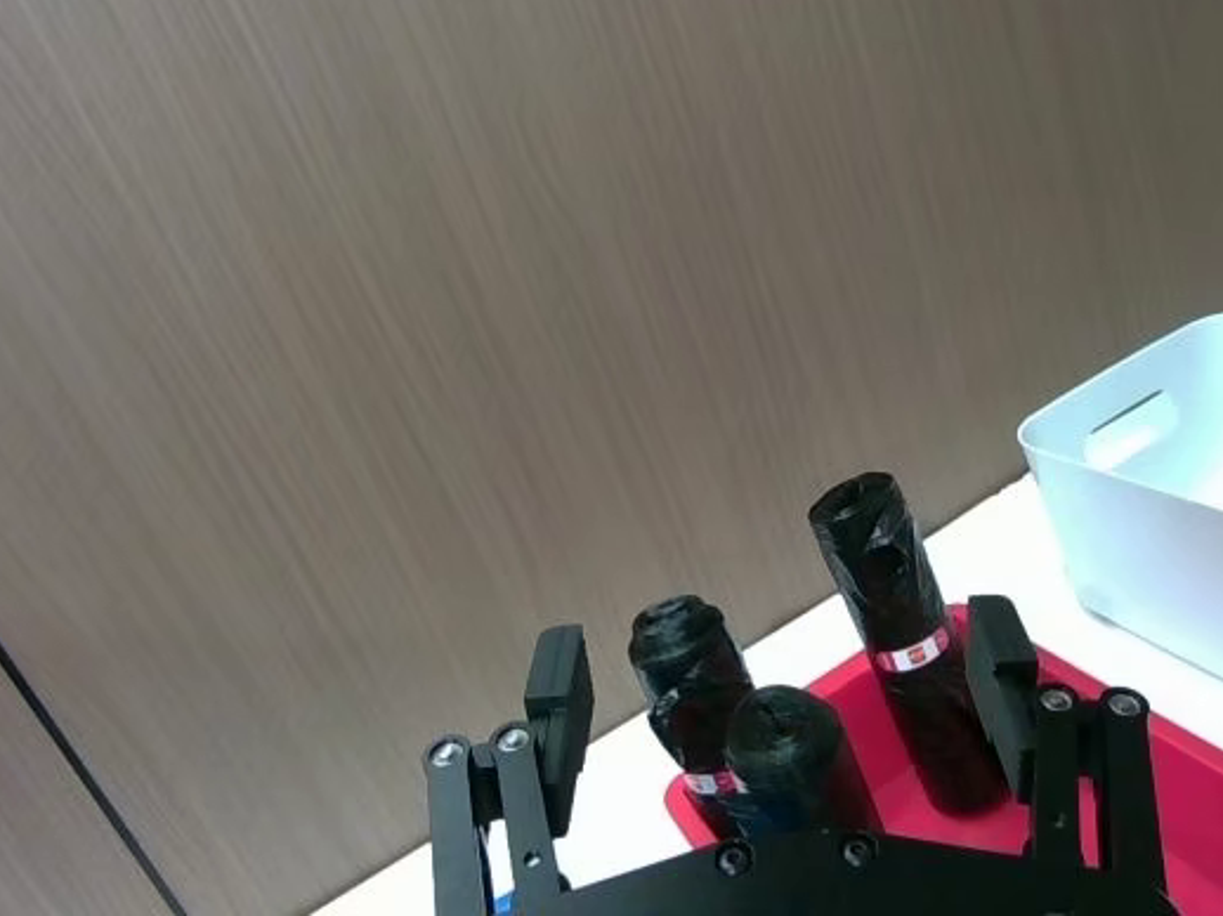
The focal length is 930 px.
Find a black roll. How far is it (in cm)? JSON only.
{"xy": [862, 525], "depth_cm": 39.9}
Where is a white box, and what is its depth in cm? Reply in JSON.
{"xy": [1172, 466], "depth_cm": 59.1}
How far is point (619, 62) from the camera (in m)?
0.535
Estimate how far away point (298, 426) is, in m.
0.482
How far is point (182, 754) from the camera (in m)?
0.474
